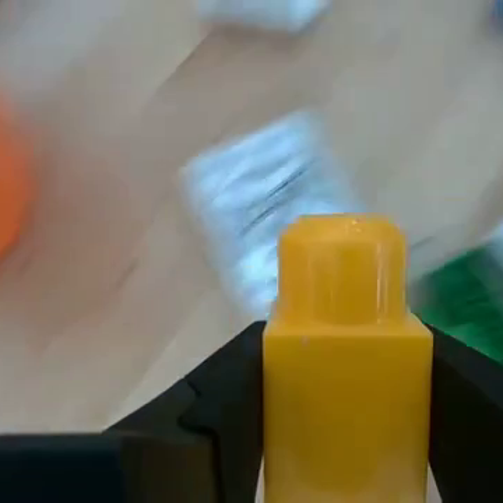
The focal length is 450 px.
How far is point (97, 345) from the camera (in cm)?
22.3
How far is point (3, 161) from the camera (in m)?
0.236
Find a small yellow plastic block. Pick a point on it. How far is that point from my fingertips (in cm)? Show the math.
Where the fingertips would meet: at (333, 335), depth ~ 11.0 cm
Small yellow plastic block: at (348, 344), depth ~ 8.2 cm
Ahead = object depth - fingertip depth = 8.2 - 11.0 = -2.8 cm
Right of the fingertips ~ 0.0 cm
Down from the fingertips ~ -0.3 cm
Distance = sqrt(ahead**2 + right**2 + down**2) = sqrt((-2.8)**2 + 0.0**2 + (-0.3)**2) = 2.8 cm
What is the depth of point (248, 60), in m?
0.265
